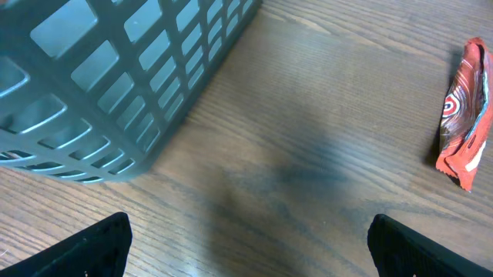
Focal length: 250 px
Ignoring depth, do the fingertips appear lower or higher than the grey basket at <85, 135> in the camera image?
lower
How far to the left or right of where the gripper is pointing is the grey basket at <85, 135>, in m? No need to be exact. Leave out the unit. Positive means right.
-0.08
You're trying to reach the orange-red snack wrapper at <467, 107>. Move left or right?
right
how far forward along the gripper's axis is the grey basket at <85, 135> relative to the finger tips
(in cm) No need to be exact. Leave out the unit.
5
